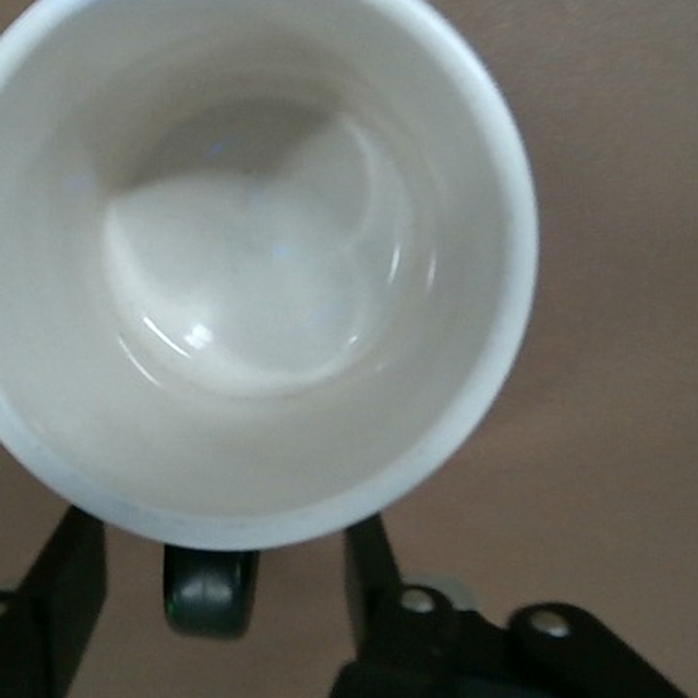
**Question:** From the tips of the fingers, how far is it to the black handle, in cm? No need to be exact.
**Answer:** 2 cm

